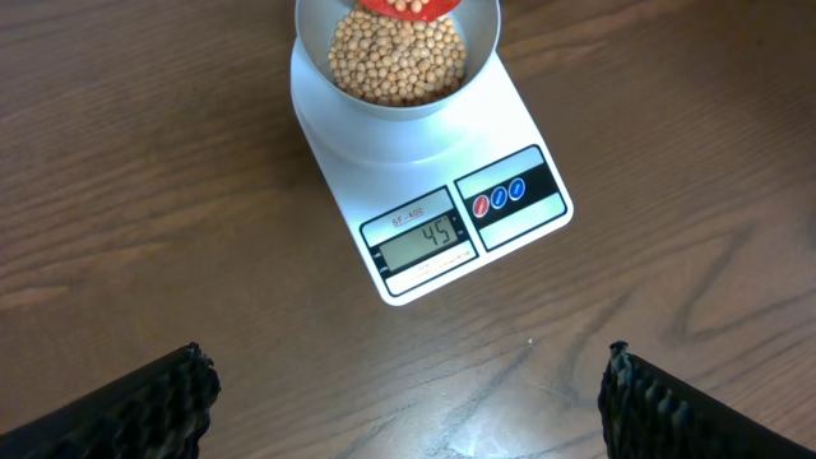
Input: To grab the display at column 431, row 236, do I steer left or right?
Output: right
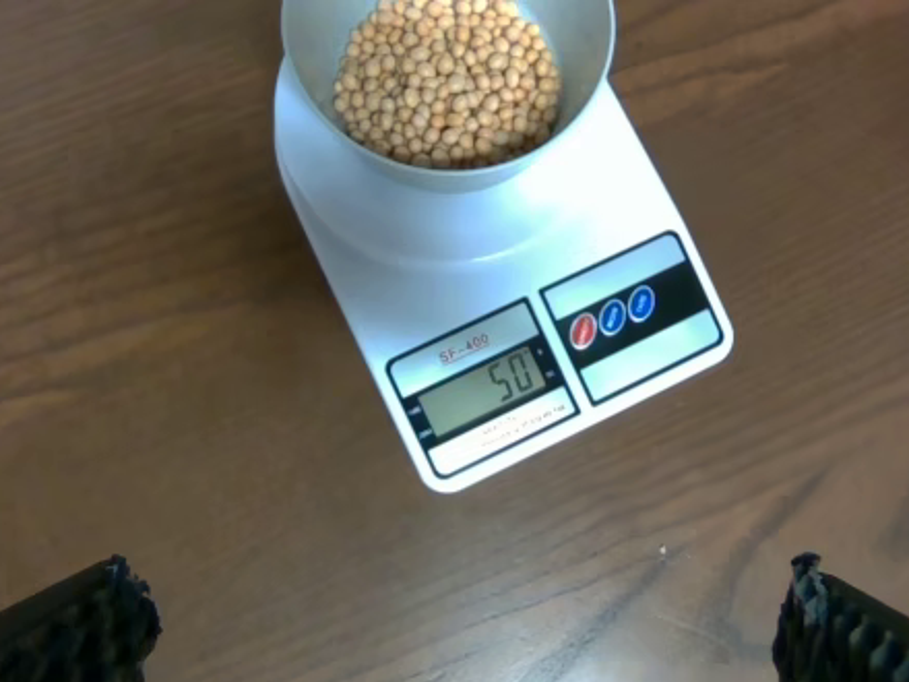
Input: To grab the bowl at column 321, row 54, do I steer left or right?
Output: left
